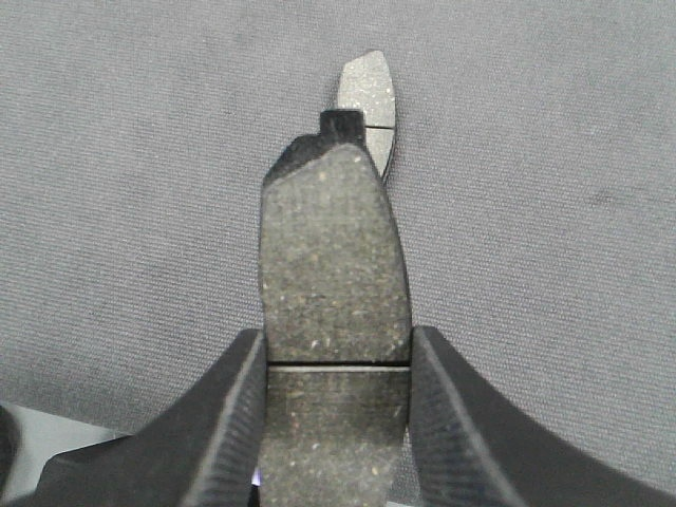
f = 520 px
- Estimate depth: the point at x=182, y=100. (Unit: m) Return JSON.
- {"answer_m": 0.319}
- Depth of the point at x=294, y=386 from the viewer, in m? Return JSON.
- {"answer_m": 0.115}
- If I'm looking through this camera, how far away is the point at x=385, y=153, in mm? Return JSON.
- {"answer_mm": 281}
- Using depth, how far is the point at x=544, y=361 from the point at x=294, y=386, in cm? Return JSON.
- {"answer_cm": 18.3}
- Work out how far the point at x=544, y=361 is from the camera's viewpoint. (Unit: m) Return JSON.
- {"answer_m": 0.259}
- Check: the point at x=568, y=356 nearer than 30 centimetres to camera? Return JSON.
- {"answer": true}
